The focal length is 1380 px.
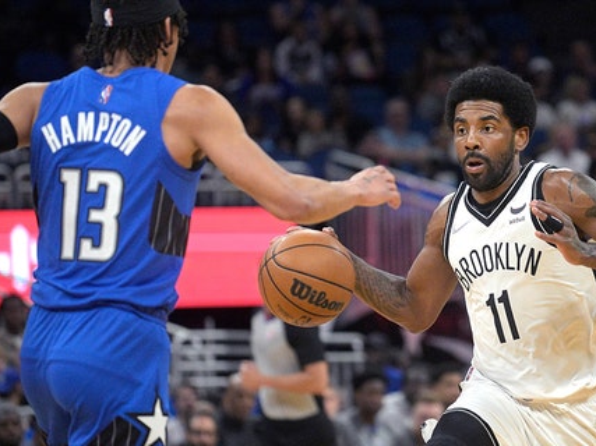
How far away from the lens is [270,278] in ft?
18.7

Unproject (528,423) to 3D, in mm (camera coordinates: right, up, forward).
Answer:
(926, -806, 5540)

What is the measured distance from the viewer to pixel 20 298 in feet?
37.6

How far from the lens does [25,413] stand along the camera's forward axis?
10729 mm

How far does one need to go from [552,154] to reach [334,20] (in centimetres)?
379

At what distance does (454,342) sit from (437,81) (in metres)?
4.82

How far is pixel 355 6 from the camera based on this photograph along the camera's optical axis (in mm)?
18437

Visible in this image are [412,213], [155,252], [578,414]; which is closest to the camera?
[155,252]

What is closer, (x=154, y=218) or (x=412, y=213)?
(x=154, y=218)

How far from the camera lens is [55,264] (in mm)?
4529

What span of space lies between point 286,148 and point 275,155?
89cm

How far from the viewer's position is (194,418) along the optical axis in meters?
10.5

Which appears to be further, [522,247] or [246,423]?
[246,423]

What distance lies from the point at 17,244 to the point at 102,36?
7.69m

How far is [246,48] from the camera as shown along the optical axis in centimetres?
1792

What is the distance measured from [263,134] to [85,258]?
461 inches

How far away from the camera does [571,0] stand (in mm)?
21357

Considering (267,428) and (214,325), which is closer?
(267,428)

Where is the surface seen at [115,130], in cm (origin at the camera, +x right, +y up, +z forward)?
(-59, 30, 453)

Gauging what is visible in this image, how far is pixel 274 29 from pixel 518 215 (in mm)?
12783

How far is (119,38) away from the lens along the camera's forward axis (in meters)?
4.75

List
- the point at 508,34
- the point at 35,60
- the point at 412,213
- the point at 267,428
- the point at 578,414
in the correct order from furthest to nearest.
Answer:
the point at 508,34
the point at 35,60
the point at 412,213
the point at 267,428
the point at 578,414

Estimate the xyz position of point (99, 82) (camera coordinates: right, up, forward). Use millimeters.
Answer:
(-663, 470, 4672)
